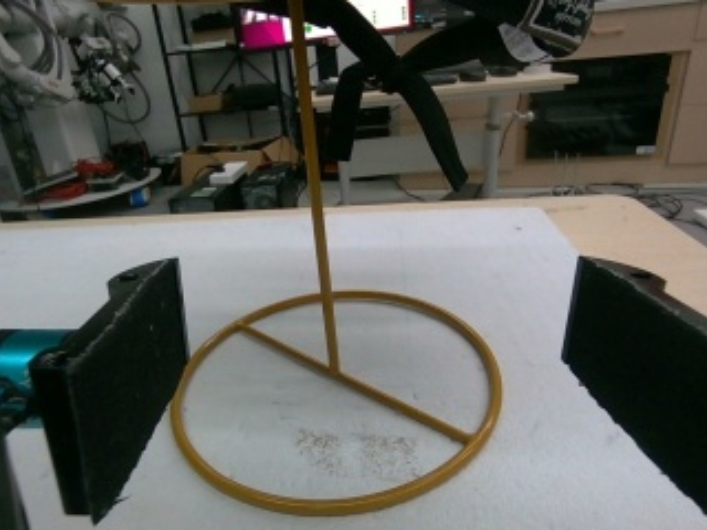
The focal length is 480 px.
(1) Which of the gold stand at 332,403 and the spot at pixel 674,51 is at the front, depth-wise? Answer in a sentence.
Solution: Checking the gold stand at 332,403 against the spot at pixel 674,51, the one with less depth is the gold stand at 332,403.
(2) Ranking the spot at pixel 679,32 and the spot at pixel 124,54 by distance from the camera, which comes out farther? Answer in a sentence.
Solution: Of the spot at pixel 679,32 and the spot at pixel 124,54, the one sitting further away is the spot at pixel 124,54.
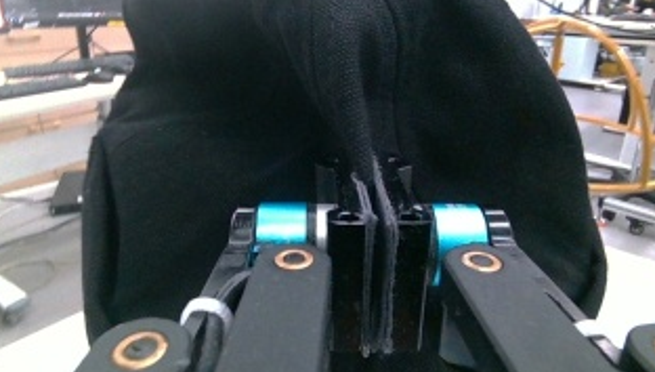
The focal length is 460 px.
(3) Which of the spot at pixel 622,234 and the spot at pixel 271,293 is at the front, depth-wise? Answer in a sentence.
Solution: Checking the spot at pixel 622,234 against the spot at pixel 271,293, the one with less depth is the spot at pixel 271,293.
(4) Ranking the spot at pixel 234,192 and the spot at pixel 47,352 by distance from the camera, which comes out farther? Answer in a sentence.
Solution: Of the spot at pixel 234,192 and the spot at pixel 47,352, the one sitting further away is the spot at pixel 47,352.
